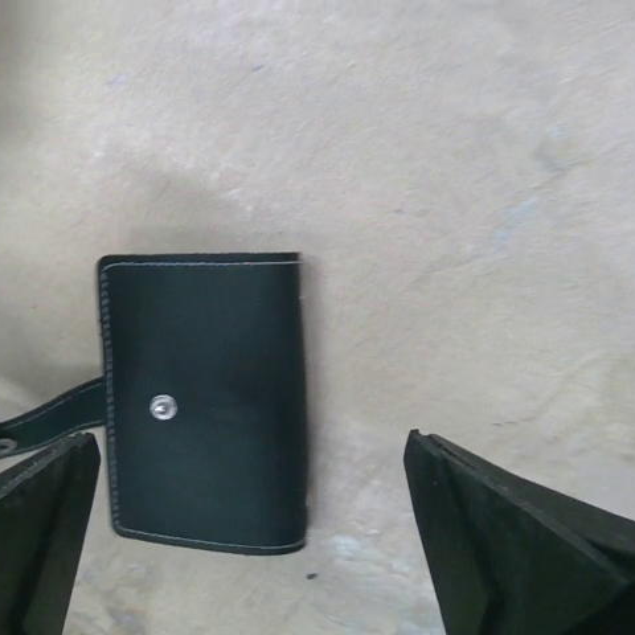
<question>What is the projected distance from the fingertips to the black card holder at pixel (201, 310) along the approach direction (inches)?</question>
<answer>around 2.2in</answer>
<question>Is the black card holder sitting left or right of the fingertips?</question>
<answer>left</answer>
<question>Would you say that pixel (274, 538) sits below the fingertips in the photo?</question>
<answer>yes</answer>
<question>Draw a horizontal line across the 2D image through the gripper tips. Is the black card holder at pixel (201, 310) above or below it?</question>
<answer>above</answer>
